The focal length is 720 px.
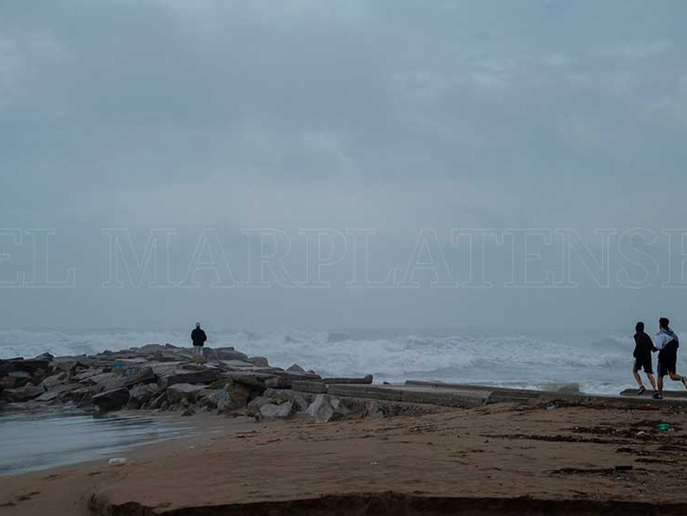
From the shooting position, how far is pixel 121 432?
13.0 m

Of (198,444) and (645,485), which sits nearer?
(645,485)

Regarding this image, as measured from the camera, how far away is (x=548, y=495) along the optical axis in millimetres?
4727

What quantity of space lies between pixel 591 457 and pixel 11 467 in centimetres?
722

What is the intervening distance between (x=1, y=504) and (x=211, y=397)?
31.6 ft

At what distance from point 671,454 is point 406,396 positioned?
280 inches

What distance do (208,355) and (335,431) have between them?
1684 cm

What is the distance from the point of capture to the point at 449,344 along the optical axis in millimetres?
51001

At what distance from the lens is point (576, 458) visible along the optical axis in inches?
247

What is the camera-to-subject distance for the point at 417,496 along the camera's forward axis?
466 centimetres

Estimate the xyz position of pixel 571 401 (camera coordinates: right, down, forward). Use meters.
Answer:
(3.86, 2.44, 12.21)

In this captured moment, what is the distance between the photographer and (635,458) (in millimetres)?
6356

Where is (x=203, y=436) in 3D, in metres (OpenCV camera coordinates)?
(-2.32, 2.94, 11.91)

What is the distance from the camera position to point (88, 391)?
62.0 feet

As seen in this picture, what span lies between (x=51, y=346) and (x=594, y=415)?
3712 cm

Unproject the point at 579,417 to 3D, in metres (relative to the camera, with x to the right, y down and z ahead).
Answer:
(3.23, 2.18, 9.86)

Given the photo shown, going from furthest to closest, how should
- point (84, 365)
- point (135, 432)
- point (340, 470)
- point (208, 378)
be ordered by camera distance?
point (84, 365)
point (208, 378)
point (135, 432)
point (340, 470)

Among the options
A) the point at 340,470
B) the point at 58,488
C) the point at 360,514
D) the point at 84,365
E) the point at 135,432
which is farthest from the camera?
the point at 84,365

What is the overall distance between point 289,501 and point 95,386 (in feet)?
52.0

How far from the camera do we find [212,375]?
18107 mm

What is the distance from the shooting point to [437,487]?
16.2 ft

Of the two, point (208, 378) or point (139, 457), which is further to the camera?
point (208, 378)

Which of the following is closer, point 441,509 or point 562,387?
point 441,509
